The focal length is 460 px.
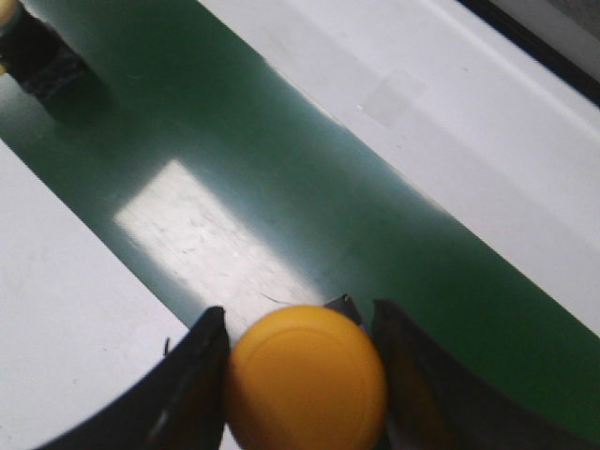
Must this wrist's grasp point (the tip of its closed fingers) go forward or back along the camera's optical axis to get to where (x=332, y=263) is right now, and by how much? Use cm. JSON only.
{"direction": "forward", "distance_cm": 14.5}

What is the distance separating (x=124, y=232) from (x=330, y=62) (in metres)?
0.207

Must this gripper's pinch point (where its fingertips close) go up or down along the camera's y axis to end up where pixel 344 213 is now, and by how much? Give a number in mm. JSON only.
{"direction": "up", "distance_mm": 32}

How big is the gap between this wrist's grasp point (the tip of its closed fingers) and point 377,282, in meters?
0.148

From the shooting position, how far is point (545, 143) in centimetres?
34.9

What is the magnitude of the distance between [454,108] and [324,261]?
178 millimetres

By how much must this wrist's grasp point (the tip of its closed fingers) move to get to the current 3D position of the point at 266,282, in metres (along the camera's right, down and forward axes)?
(-0.020, 0.007, 0.144)

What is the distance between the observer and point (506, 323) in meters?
0.251

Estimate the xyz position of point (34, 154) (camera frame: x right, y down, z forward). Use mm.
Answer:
(-158, -36, 281)

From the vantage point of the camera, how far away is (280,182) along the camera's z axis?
274 millimetres

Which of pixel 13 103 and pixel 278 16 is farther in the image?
pixel 278 16

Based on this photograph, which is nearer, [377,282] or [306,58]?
[377,282]

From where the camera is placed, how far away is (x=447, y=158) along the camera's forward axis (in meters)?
0.348

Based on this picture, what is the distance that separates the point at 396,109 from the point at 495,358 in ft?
0.639

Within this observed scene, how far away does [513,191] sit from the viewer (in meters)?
0.340

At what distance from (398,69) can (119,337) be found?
0.289 m

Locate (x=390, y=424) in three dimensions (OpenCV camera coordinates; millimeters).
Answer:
(20, 44, 98)

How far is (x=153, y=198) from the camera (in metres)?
0.273

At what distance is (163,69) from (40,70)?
0.075 m

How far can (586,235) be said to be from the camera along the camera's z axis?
33.2cm

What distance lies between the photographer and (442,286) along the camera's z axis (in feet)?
0.843

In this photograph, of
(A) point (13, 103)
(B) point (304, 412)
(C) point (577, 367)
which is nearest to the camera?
(B) point (304, 412)

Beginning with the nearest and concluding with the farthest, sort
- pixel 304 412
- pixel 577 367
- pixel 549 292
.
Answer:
pixel 304 412 → pixel 577 367 → pixel 549 292

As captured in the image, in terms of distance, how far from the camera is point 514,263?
329 mm

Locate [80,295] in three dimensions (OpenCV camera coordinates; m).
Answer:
(-0.155, 0.058, 0.332)

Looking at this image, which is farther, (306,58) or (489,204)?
(306,58)

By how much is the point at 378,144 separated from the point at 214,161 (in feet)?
0.447
